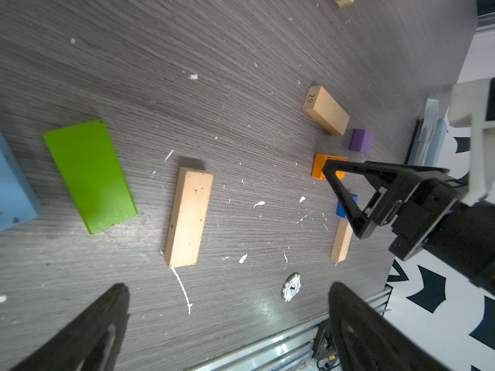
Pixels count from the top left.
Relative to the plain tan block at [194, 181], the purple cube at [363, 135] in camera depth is farther.
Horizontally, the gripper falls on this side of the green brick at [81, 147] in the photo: right
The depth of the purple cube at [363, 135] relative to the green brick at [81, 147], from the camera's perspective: farther.
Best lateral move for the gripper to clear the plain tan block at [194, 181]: right.
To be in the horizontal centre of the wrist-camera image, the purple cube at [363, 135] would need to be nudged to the left.
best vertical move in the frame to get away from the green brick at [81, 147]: down
